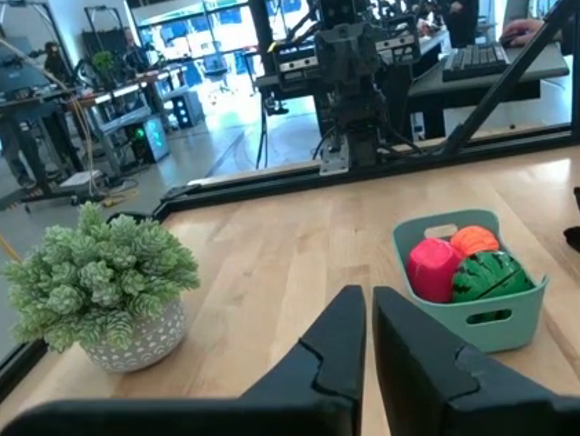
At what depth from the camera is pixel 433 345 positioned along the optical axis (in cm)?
7.2

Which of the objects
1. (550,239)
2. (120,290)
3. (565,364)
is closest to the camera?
(565,364)

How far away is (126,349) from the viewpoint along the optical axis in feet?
1.290

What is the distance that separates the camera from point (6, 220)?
4.145 meters

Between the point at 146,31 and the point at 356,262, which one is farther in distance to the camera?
the point at 146,31

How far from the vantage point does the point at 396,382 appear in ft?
0.265

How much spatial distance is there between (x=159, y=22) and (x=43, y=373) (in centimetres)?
475.7

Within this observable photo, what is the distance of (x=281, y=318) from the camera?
0.455 m

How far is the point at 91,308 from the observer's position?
0.372 meters

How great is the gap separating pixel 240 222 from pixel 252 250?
4.37 inches

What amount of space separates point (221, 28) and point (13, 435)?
494.5cm

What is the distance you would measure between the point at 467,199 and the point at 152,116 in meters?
4.535

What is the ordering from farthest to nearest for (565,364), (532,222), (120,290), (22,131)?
(22,131) → (532,222) → (120,290) → (565,364)

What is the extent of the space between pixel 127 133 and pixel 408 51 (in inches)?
179.21

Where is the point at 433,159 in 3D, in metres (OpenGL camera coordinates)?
(0.247, 0.101, -0.752)

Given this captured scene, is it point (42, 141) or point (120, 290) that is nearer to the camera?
point (120, 290)

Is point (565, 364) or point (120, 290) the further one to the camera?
point (120, 290)

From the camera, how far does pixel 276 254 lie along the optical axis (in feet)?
1.923

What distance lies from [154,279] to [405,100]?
0.846m

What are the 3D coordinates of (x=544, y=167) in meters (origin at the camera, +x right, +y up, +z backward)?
(0.391, 0.078, -0.652)

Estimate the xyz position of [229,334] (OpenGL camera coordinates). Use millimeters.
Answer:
(-59, -116, -448)

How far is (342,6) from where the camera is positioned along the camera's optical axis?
0.573 meters

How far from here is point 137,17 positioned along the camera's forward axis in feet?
15.200
